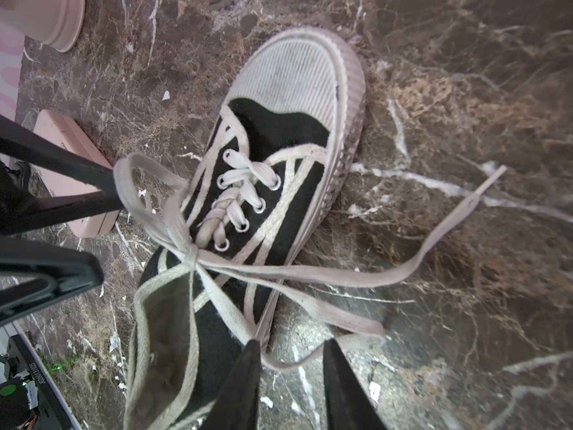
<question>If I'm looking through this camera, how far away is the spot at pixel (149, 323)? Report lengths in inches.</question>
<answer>5.9 in</answer>
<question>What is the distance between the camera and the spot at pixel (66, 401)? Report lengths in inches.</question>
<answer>13.5 in</answer>
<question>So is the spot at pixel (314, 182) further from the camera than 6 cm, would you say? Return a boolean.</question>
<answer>true</answer>
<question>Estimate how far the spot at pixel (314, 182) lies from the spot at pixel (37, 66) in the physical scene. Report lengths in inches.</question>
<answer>19.4 in</answer>
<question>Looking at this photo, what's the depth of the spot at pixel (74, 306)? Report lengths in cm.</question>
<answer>32.8 cm</answer>
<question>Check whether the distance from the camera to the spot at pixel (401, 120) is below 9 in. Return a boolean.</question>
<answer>true</answer>
